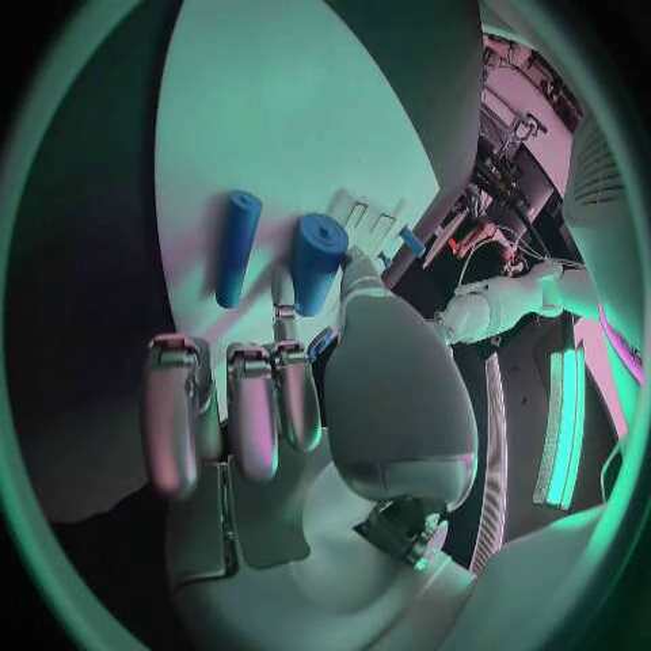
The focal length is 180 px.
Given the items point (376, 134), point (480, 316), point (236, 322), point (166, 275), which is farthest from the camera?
point (480, 316)

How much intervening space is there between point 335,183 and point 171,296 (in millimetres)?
112

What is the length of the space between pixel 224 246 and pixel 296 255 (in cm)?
5.6

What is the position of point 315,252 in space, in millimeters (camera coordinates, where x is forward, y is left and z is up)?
(109, 4, 35)

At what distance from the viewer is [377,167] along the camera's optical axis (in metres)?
0.121

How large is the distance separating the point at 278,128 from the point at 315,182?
3.9cm

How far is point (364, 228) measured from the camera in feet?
0.477

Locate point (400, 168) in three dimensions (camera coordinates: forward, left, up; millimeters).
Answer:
(143, -76, 120)

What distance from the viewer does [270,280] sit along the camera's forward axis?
0.131m

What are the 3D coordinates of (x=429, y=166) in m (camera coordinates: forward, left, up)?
(0.177, -0.138, 0.162)

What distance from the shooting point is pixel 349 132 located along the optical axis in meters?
0.082

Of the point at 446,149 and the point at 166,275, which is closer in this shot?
the point at 166,275

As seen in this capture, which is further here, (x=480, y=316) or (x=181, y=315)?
(x=480, y=316)

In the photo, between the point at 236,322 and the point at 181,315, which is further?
the point at 236,322

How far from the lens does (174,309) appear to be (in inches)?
3.20

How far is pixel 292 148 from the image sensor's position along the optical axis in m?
0.071

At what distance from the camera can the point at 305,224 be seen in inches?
4.25

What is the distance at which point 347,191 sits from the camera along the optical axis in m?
0.121

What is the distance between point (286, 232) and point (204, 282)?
5.6 centimetres

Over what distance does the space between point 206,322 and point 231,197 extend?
74mm

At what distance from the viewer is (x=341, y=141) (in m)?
0.084

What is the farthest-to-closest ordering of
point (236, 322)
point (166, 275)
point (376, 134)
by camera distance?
point (236, 322) → point (376, 134) → point (166, 275)

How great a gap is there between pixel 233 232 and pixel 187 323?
0.062 meters
